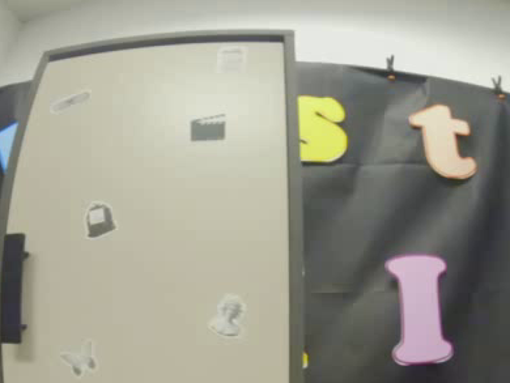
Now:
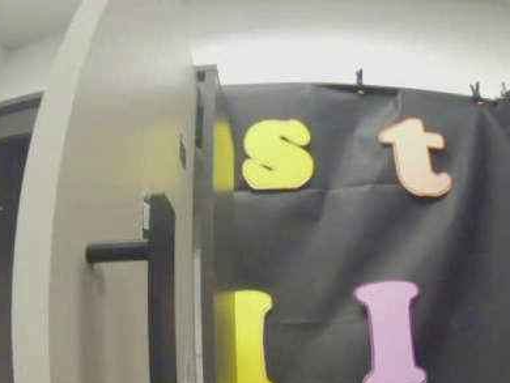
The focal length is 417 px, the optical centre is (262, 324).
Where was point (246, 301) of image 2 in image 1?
hidden
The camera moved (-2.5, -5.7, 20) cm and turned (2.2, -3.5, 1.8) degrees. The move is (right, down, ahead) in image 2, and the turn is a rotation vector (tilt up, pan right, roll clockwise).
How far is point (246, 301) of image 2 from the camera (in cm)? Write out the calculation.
Same point in image 1: hidden, so can't triangulate
Depth: about 95.6 cm
